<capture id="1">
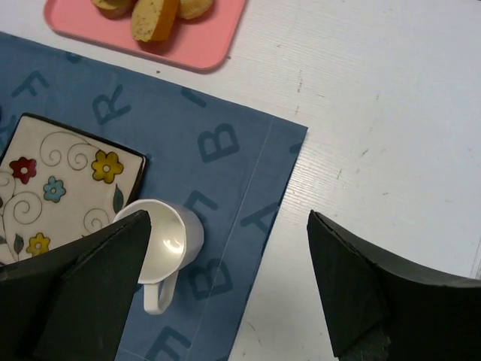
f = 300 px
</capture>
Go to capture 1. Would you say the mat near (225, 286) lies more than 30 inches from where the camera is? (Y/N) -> N
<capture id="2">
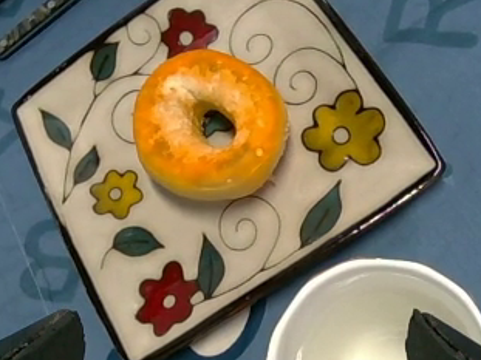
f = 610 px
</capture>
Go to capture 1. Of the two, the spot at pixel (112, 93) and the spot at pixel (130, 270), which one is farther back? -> The spot at pixel (112, 93) is deeper.
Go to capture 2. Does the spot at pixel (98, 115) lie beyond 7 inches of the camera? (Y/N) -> Y
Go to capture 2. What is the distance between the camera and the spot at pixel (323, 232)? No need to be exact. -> Roughly 13 inches from the viewpoint.
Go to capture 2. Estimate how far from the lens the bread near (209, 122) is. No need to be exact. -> Maybe 15 inches.
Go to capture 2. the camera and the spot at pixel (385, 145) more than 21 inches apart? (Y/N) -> N
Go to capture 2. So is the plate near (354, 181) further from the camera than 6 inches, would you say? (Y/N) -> Y
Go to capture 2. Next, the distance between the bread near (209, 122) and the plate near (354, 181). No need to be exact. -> Straight line: 4 inches.
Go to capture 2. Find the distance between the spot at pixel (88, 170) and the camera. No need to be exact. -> 16 inches.
